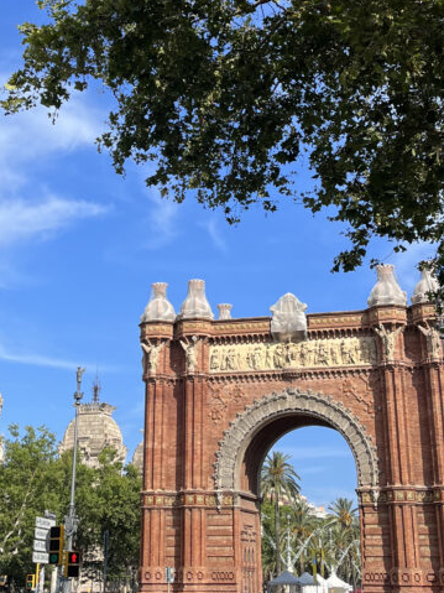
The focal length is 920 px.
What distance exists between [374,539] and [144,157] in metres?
34.2

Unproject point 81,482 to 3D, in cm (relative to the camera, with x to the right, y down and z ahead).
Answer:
(-1033, 1341, 6966)

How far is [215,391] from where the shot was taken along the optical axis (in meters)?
46.2

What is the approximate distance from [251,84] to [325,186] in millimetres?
1652

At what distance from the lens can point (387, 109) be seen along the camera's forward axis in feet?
38.8

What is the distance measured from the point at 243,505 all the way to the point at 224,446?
301 cm

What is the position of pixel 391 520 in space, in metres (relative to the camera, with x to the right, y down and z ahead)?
(7.50, 9.79, 42.45)

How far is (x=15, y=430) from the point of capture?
6155cm

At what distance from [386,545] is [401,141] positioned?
33987 millimetres

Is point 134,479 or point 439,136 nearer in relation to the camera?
point 439,136

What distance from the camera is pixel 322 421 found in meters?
45.8

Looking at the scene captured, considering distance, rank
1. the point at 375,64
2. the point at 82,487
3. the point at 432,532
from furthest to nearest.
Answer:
the point at 82,487, the point at 432,532, the point at 375,64

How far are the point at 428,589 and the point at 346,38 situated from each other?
3582 centimetres

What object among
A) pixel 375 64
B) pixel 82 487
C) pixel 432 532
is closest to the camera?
pixel 375 64

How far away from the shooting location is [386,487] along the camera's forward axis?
42.7 metres

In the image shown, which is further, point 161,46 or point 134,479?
point 134,479

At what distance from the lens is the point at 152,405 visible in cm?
4657

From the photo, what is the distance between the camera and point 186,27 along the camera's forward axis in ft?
34.9

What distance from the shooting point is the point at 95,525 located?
6915 centimetres

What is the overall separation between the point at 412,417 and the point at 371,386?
232 centimetres

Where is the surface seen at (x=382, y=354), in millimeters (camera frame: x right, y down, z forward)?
(7487, 2637, 43710)

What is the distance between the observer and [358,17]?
931cm

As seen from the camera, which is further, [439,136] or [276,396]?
[276,396]
